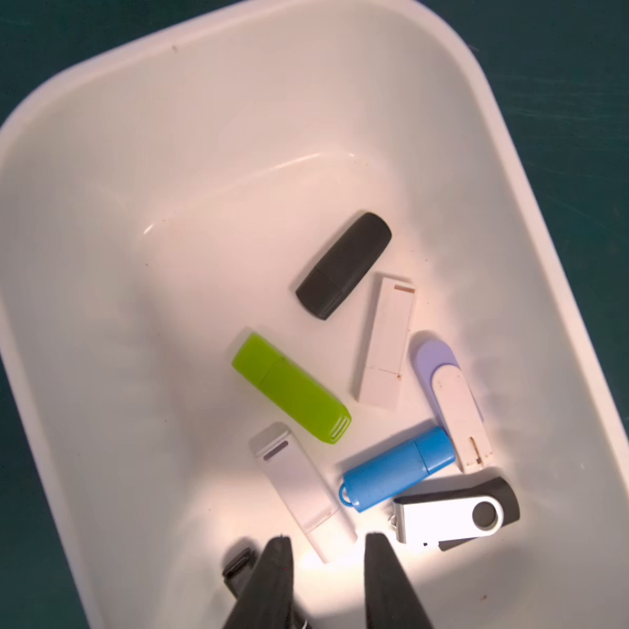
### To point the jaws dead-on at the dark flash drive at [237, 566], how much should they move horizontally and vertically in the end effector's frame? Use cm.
left by 4.2 centimeters, then down by 7.2 centimeters

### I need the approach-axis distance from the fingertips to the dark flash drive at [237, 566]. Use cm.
roughly 3.3 centimeters

